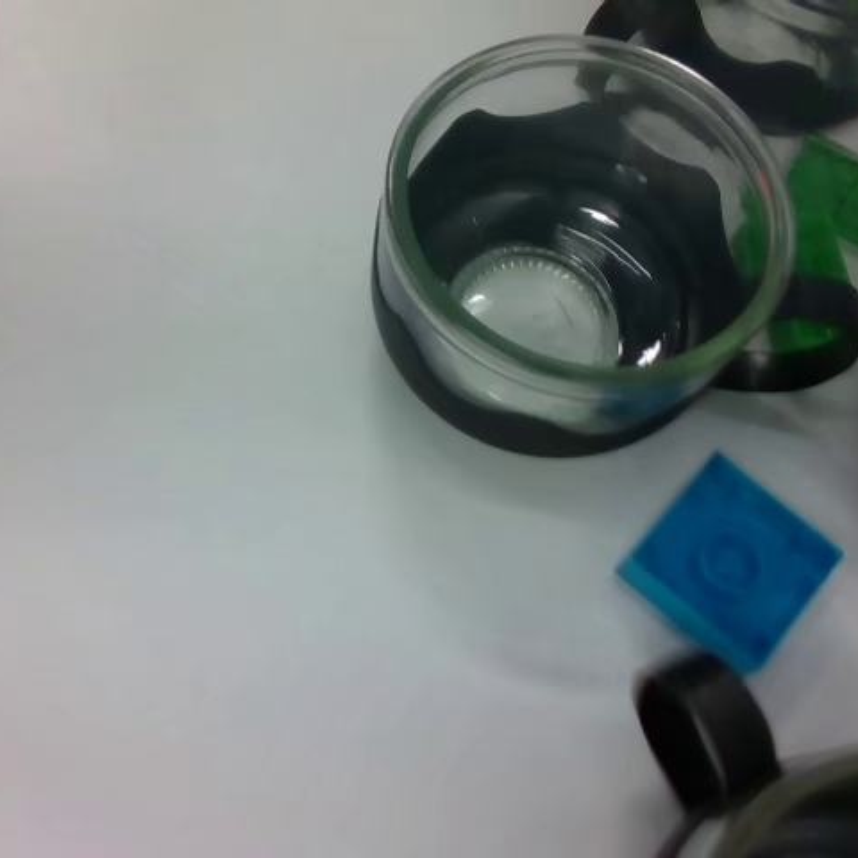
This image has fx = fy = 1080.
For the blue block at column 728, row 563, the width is 0.03 metres.
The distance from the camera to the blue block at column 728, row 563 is 0.22 metres.
